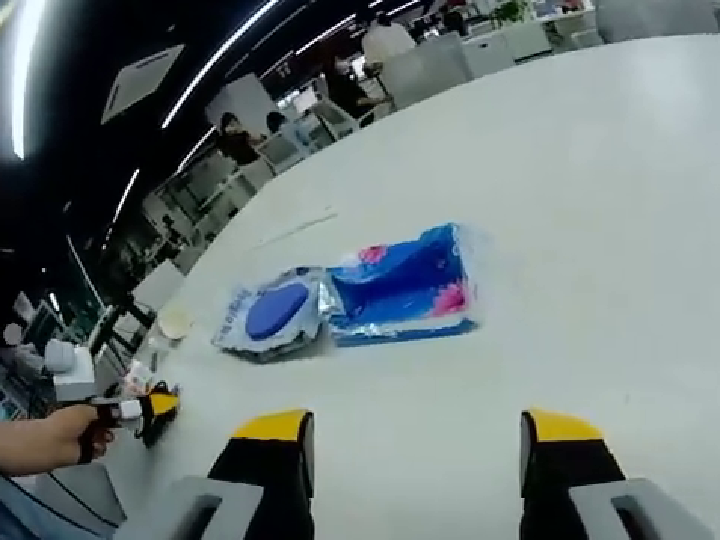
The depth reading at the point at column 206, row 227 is 4.689 m.
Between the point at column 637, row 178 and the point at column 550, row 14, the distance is 3.393 m.
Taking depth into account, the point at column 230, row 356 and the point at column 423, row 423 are 0.290 m apart.
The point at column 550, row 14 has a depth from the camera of 1.944 m.
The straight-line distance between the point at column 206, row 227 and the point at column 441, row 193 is 5.083 m.
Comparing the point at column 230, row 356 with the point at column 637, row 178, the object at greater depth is the point at column 230, row 356.
